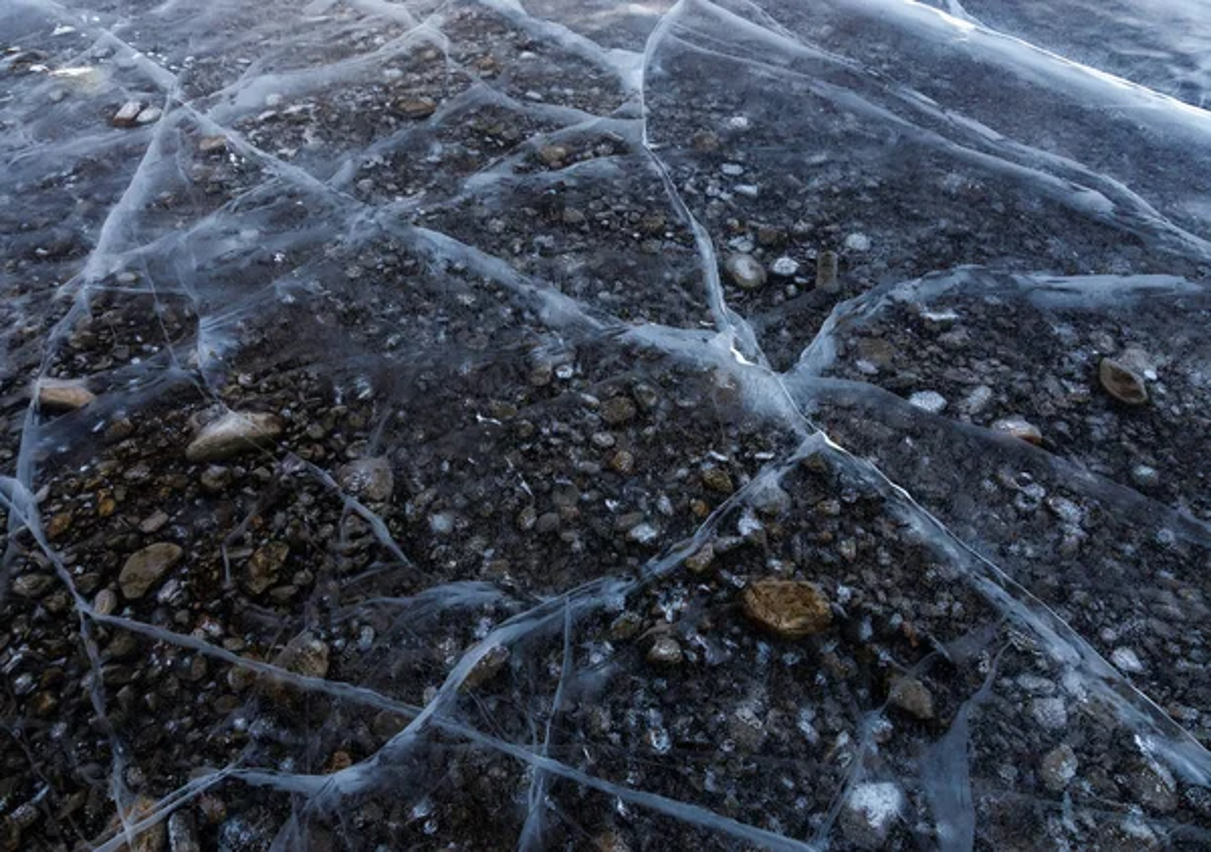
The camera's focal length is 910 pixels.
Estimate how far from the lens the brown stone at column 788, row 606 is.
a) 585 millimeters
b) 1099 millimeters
b
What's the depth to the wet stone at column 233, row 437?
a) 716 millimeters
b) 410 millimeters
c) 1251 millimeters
c
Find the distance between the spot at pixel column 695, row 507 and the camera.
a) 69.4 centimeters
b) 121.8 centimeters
b
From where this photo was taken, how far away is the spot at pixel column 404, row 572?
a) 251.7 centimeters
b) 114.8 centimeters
b
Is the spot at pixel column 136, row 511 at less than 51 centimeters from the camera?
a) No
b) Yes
a
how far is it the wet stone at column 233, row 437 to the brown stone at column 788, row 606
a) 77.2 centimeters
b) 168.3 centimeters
a
